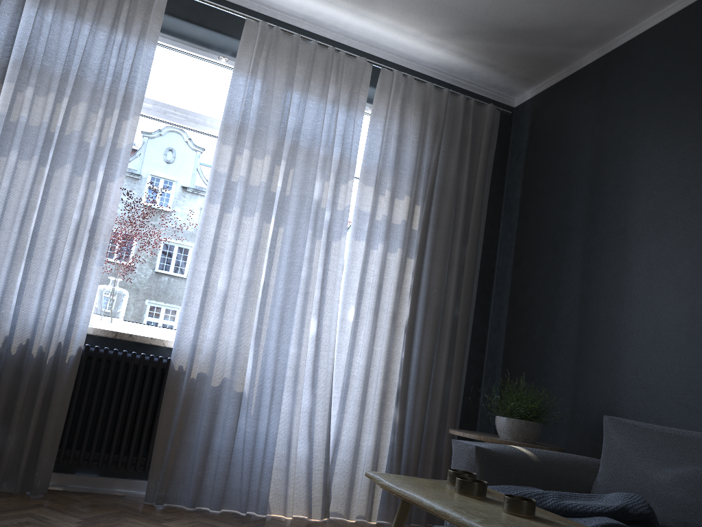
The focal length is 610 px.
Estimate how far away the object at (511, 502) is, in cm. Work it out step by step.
Endpoints: (448, 476), (535, 510)
Physical span ≈ 21.2 cm
Apparent span = √((535 − 448)² + (510 − 476)²) = 93 px
Depth = focal length × physical span / apparent span = 610 × 21.2 / 93 = 139.1 cm
